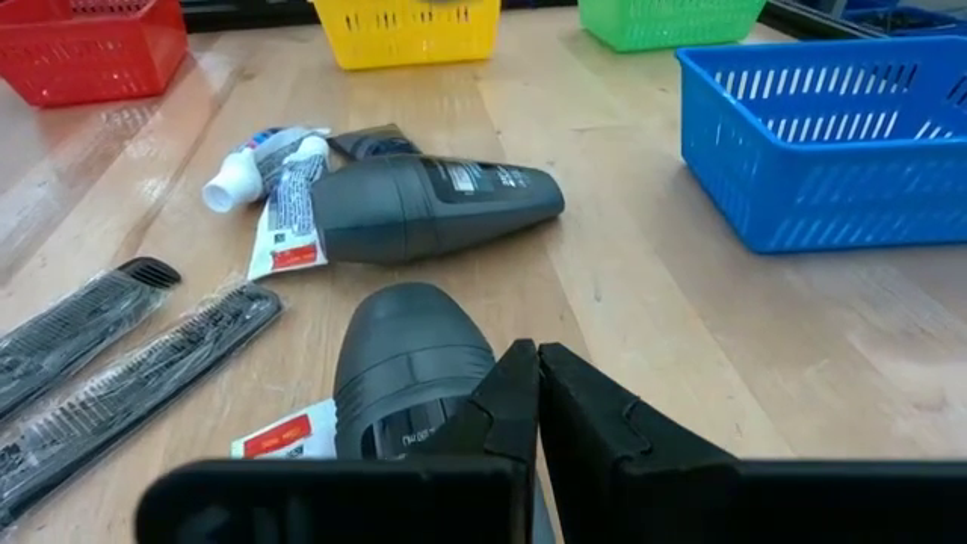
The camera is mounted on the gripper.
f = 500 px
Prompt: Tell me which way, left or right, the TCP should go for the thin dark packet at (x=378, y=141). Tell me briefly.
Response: Left, I think.

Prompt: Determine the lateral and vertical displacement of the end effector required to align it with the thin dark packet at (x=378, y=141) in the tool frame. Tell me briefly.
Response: Move 66mm left and 32mm up.

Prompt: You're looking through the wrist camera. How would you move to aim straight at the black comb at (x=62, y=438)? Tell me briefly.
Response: Just 143mm left and 46mm down.

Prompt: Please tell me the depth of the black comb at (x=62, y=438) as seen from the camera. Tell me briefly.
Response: 154mm, roughly.

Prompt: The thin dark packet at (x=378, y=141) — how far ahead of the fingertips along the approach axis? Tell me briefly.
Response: I'd say 169mm.

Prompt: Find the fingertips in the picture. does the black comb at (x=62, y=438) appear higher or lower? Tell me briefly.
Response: The black comb at (x=62, y=438) is lower in the picture.

